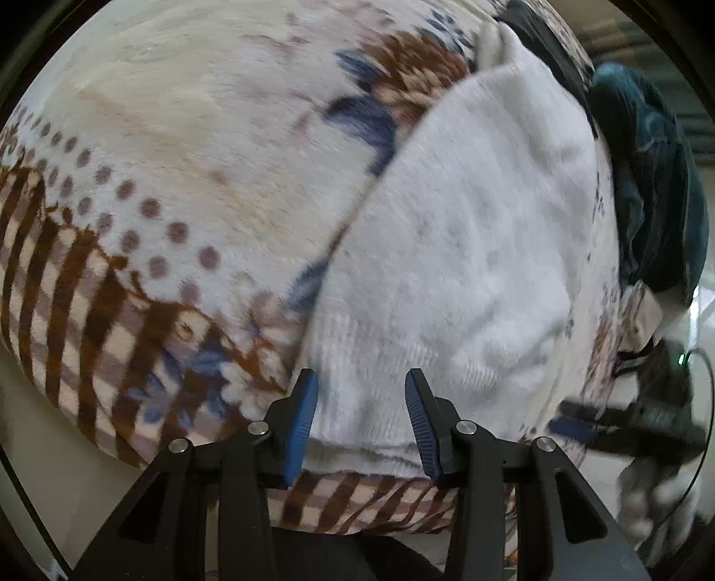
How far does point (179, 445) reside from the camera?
6.4 cm

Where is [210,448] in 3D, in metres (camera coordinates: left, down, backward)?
(0.046, 0.046, -0.069)

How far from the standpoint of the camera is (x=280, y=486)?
0.066 metres

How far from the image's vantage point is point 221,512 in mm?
44

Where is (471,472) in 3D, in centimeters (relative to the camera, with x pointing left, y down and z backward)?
(-3.0, 4.4, -5.7)

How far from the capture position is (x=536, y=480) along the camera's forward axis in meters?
0.052

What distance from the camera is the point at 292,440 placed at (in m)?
0.078

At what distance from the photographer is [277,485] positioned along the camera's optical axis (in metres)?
0.066

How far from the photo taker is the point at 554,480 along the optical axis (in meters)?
0.048

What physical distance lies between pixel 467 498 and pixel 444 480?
0.60 inches

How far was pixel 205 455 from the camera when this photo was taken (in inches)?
2.59

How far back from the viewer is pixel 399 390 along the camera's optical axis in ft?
0.453

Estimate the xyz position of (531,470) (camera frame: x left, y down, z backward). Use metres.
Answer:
(-0.051, 0.049, -0.057)
